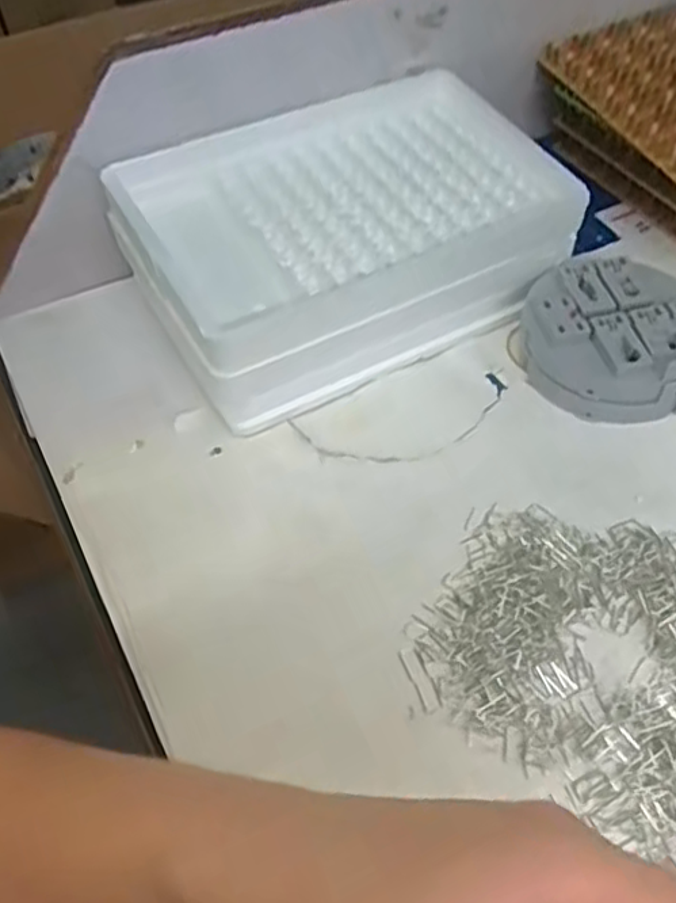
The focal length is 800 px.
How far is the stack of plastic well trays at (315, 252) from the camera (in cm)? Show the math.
Endpoints: (166, 333), (563, 167)
Physical size ≈ 26.2 cm
Apparent size = √((563 - 166)² + (333 - 167)²) = 430 px
Depth = focal length · physical size / apparent size = 800 · 26.2 / 430 = 48.7 cm
